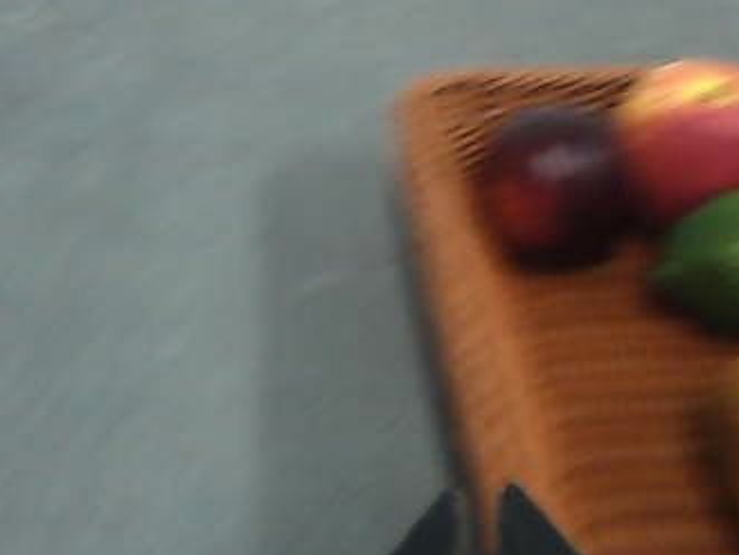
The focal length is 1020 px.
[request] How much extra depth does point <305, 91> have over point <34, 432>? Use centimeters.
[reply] 21.6 cm.
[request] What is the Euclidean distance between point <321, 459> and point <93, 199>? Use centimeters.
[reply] 19.3 cm.
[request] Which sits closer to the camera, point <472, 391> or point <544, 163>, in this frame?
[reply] Point <472, 391>.
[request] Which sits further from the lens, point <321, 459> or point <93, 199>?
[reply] Point <93, 199>.
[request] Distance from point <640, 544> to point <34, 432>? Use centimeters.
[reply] 19.9 cm.
